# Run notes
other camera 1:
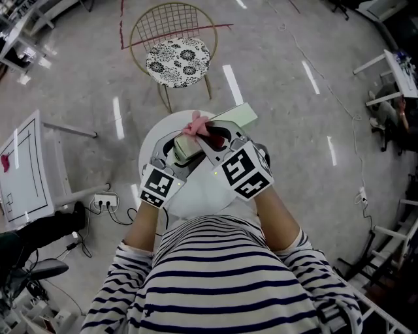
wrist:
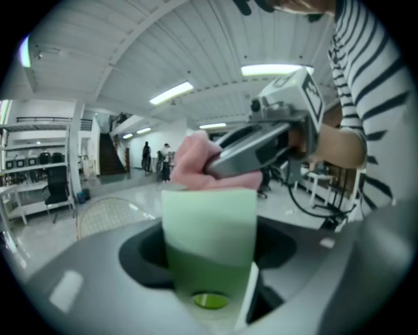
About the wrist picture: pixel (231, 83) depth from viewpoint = 1.94 m
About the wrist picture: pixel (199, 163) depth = 0.09 m
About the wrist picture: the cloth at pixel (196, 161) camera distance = 0.09 m
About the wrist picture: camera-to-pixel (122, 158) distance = 4.29 m
